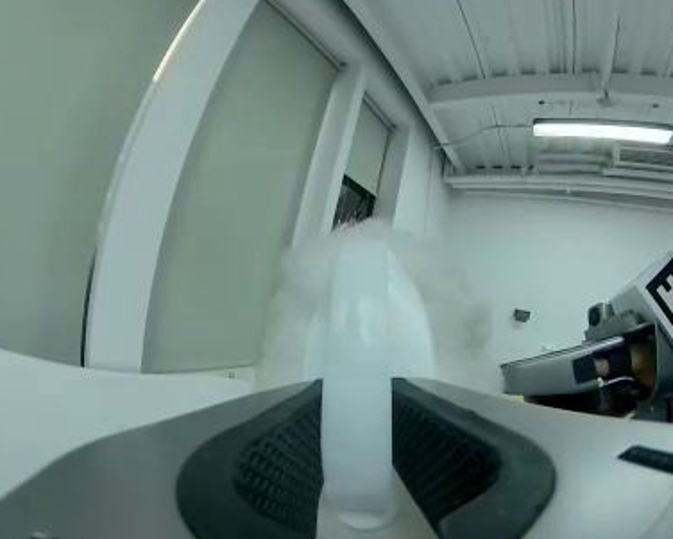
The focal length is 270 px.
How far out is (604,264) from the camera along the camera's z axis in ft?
7.160

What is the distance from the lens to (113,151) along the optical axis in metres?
0.800

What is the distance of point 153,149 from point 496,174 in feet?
10.517

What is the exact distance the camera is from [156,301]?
3.507 ft

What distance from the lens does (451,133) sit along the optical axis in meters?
2.517

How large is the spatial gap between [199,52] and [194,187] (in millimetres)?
569

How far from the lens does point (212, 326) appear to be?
1.301m

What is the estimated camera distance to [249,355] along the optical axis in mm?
1506

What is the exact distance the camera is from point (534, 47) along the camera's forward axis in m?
1.216

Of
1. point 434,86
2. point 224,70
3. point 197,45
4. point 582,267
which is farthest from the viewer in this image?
point 582,267

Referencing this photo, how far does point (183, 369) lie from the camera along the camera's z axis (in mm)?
1205

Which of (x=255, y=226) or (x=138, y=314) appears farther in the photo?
(x=255, y=226)

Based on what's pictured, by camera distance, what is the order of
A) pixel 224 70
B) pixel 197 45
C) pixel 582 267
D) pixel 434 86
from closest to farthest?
pixel 197 45
pixel 224 70
pixel 434 86
pixel 582 267

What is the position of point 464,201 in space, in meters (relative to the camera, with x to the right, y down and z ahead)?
(1.631, -0.861, 3.162)

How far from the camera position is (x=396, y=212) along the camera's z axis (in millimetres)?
2169

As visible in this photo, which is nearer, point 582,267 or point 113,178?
point 113,178

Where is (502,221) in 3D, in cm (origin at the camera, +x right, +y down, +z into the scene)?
(199.1, -56.7, 288.9)

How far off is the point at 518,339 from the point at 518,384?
319.4cm

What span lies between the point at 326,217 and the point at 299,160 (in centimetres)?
39.3

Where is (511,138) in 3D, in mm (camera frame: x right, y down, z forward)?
(1842, -1375, 2345)

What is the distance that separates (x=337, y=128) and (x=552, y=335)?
2998 mm

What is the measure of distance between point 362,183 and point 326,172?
1.997 feet

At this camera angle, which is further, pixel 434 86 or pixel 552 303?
pixel 552 303
